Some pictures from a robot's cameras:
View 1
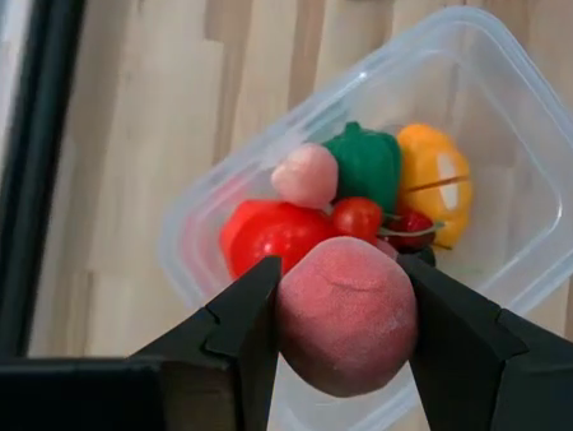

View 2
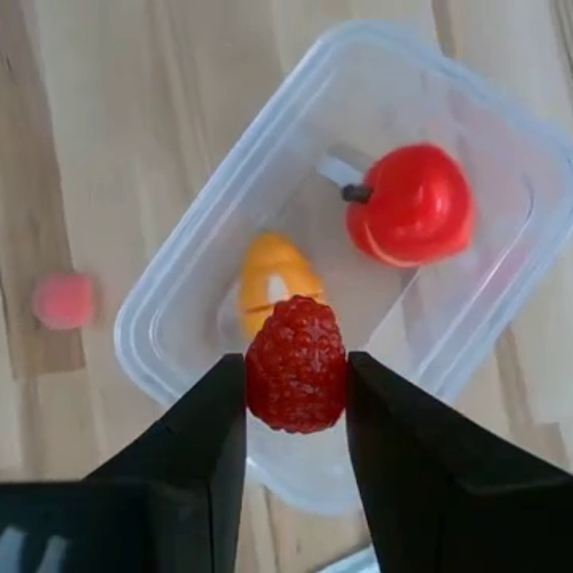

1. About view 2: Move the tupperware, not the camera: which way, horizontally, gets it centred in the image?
Left.
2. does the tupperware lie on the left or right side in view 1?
Right.
